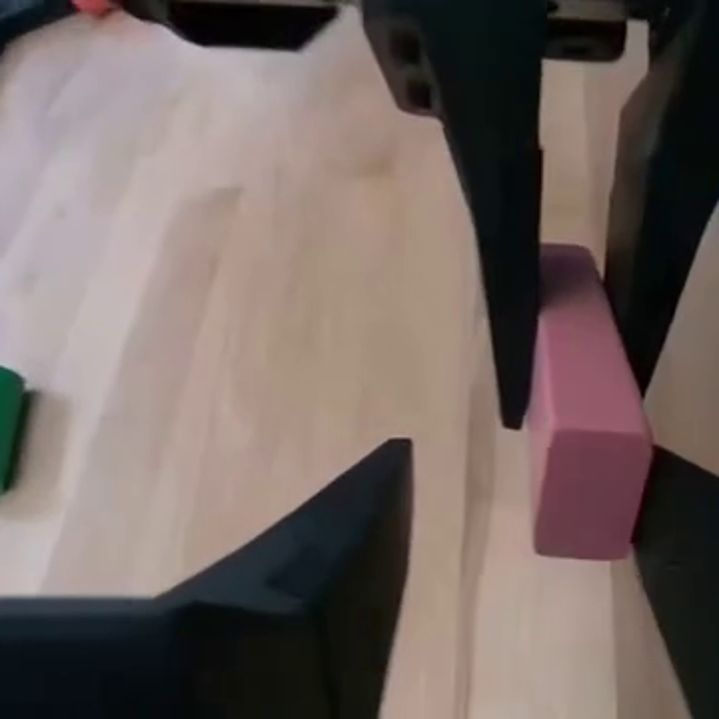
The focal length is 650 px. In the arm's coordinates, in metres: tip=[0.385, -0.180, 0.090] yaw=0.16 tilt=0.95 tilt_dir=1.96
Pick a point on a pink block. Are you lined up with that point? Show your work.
Pink block: pixel (586, 420)
Where the gripper would land if lowered straight down: (599, 603)
Error right in the image ≈ 0.015 m
Error up in the image ≈ -0.001 m
Image right, in the arm's axes = (cos(yaw), sin(yaw)) = (cos(0.16), sin(0.16)) = (0.987, 0.159)
Image up, in the arm's axes = (-sin(yaw), cos(yaw)) = (-0.159, 0.987)
Move = error right × image right + error up × image up = 0.015 × (0.987, 0.159) + (-0.001) × (-0.159, 0.987) = (0.015, 0.001) m
Target = tip + move = (0.385, -0.180) + (0.015, 0.001) = (0.400, -0.179) m
Distance to move = √(0.015² + 0.001²) = 0.015 m
Lined up (within 0.02 m)? 0.015 < 0.02, so yes
